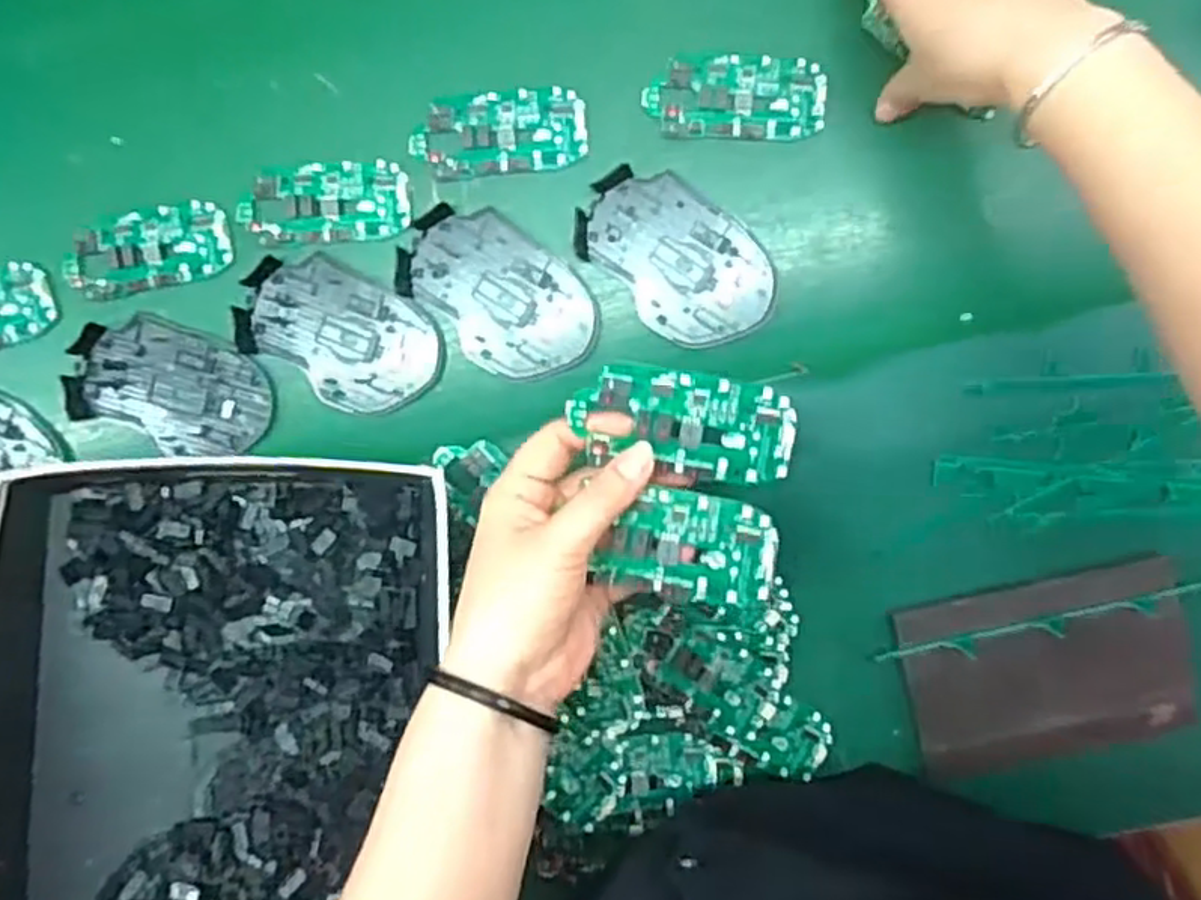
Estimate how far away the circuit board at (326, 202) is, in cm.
52.0
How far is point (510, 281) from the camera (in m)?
0.518
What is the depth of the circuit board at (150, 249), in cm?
52.8
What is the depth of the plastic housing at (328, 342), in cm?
52.8
